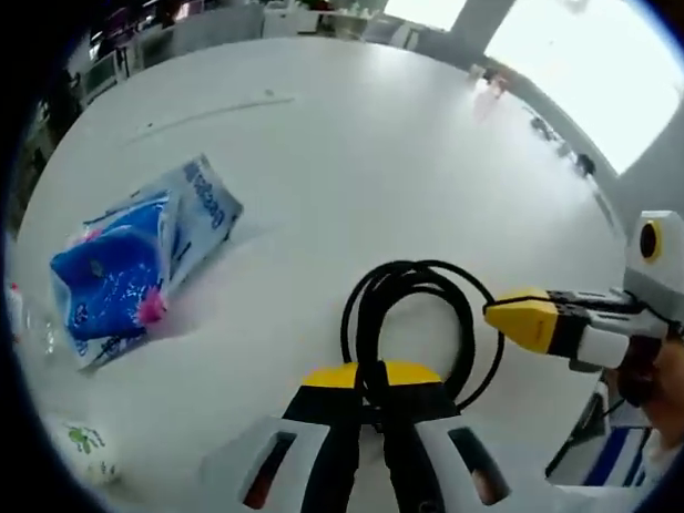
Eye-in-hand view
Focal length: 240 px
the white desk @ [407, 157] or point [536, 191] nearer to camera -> the white desk @ [407, 157]
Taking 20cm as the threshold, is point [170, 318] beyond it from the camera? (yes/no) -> no
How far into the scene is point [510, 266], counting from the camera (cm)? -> 21.1cm
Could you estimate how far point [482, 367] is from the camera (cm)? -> 15.4cm
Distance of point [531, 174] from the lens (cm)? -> 34.4cm
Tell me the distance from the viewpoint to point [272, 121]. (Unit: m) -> 0.249m
